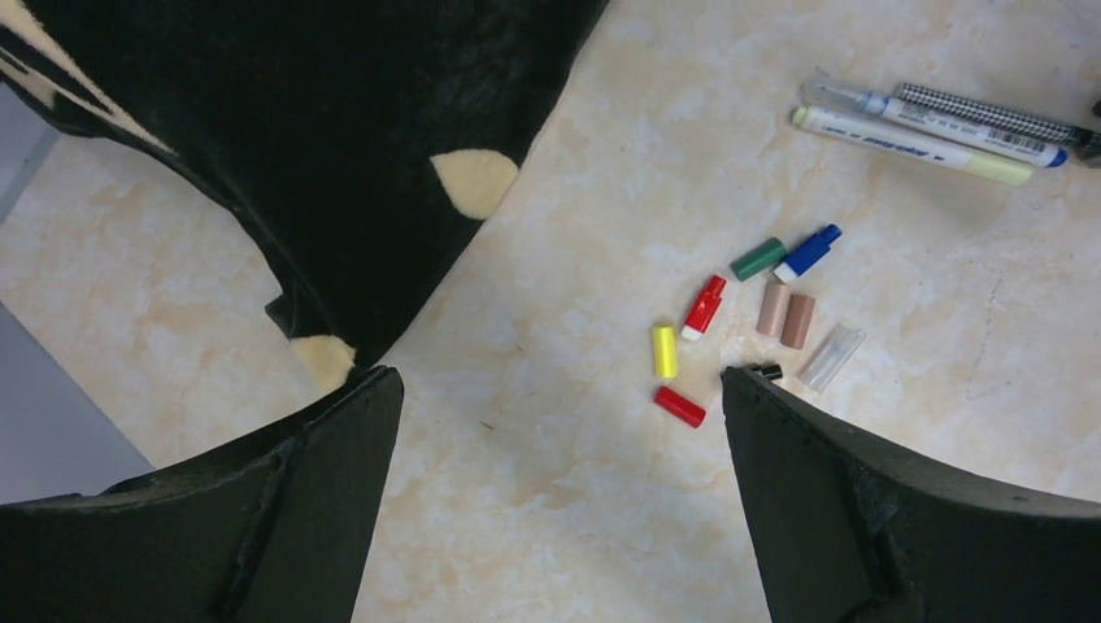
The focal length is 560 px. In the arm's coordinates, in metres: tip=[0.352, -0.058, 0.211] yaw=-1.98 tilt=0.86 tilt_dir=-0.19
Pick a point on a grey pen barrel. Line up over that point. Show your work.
Grey pen barrel: at (1010, 120)
Spot straight below the gripper: (640, 332)
Offset right in the image ≈ 0.195 m
Offset up in the image ≈ 0.115 m
Image right, in the arm's axes = (cos(yaw), sin(yaw)) = (cos(-1.98), sin(-1.98)) = (-0.398, -0.917)
Image up, in the arm's axes = (-sin(yaw), cos(yaw)) = (0.917, -0.398)
Move = offset right × image right + offset up × image up = 0.195 × (-0.398, -0.917) + 0.115 × (0.917, -0.398) = (0.028, -0.225) m
Goal = tip + move = (0.352, -0.058) + (0.028, -0.225) = (0.380, -0.283) m
Length of the move = √(0.028² + (-0.225)²) = 0.227 m
Lined up to begin with (within 0.02 m)? 0.227 ≥ 0.02, so no
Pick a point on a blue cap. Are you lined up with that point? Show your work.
Blue cap: at (812, 249)
Spot straight below the gripper: (640, 332)
Offset right in the image ≈ 0.097 m
Offset up in the image ≈ 0.048 m
Image right, in the arm's axes = (cos(yaw), sin(yaw)) = (cos(-1.98), sin(-1.98)) = (-0.398, -0.917)
Image up, in the arm's axes = (-sin(yaw), cos(yaw)) = (0.917, -0.398)
Move = offset right × image right + offset up × image up = 0.097 × (-0.398, -0.917) + 0.048 × (0.917, -0.398) = (0.005, -0.108) m
Goal = tip + move = (0.352, -0.058) + (0.005, -0.108) = (0.357, -0.166) m
Length of the move = √(0.005² + (-0.108)²) = 0.108 m
Lined up (within 0.02 m)? 0.108 ≥ 0.02, so no
